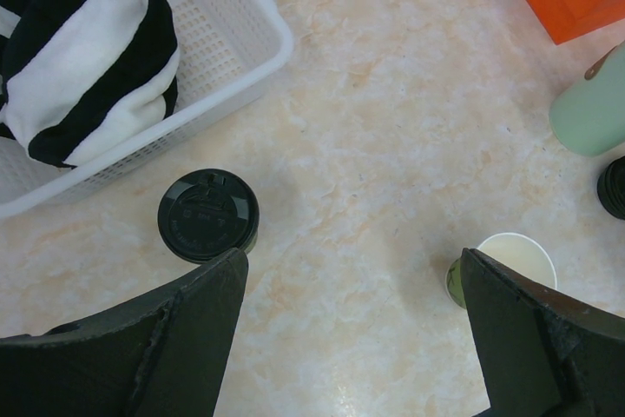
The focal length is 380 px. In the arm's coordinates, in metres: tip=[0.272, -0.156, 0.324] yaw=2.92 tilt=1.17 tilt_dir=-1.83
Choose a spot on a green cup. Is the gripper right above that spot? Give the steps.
Green cup: pixel (623, 100)
Going straight down, the gripper lands at: (327, 302)
Offset right in the picture ≈ 0.334 m
Offset up in the picture ≈ 0.222 m
Picture right, in the arm's axes = (cos(yaw), sin(yaw)) = (cos(2.92), sin(2.92)) = (-0.976, 0.220)
Picture up, in the arm's axes = (-sin(yaw), cos(yaw)) = (-0.220, -0.976)
Move = offset right × picture right + offset up × picture up = 0.334 × (-0.976, 0.220) + 0.222 × (-0.220, -0.976) = (-0.375, -0.143) m
Target = tip + move = (0.272, -0.156) + (-0.375, -0.143) = (-0.103, -0.299) m
Distance to move = √((-0.375)² + (-0.143)²) = 0.401 m
Lined up (within 0.02 m)? 0.401 ≥ 0.02, so no
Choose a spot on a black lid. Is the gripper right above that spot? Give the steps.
Black lid: pixel (209, 208)
Going straight down, the gripper lands at: (327, 302)
Offset right in the picture ≈ -0.112 m
Offset up in the picture ≈ 0.075 m
Picture right, in the arm's axes = (cos(yaw), sin(yaw)) = (cos(2.92), sin(2.92)) = (-0.976, 0.220)
Picture up, in the arm's axes = (-sin(yaw), cos(yaw)) = (-0.220, -0.976)
Move = offset right × picture right + offset up × picture up = -0.112 × (-0.976, 0.220) + 0.075 × (-0.220, -0.976) = (0.093, -0.098) m
Target = tip + move = (0.272, -0.156) + (0.093, -0.098) = (0.365, -0.254) m
Distance to move = √(0.093² + (-0.098)²) = 0.135 m
Lined up (within 0.02 m)? 0.135 ≥ 0.02, so no
